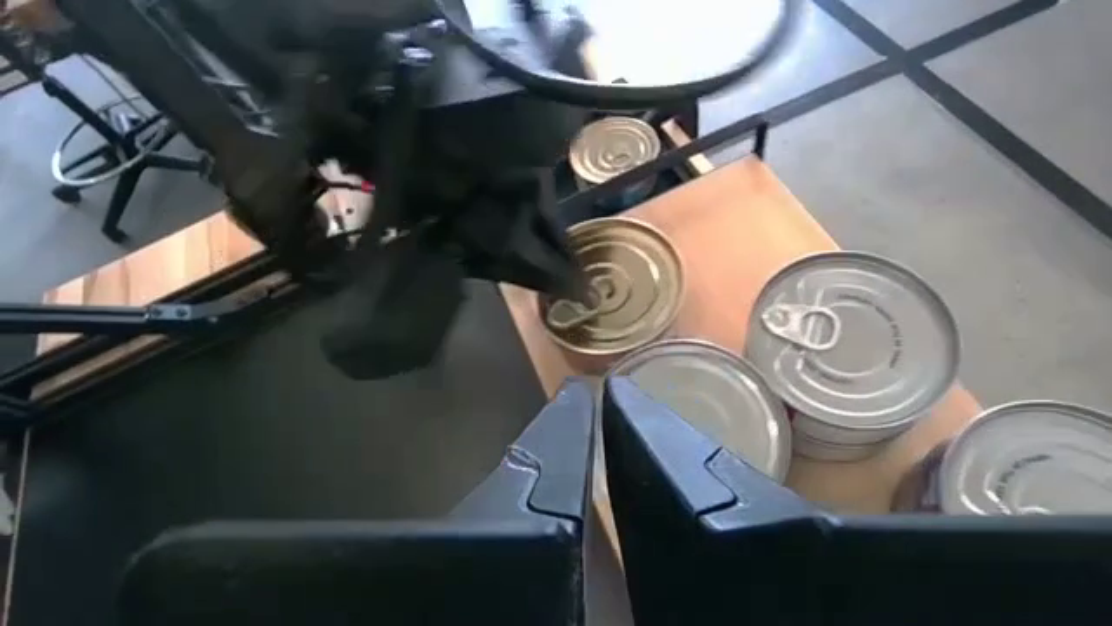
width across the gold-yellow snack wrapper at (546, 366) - Not in frame
width across the silver-lidded tins at (852, 339) - 87 mm
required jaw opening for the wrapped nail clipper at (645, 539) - Not in the image
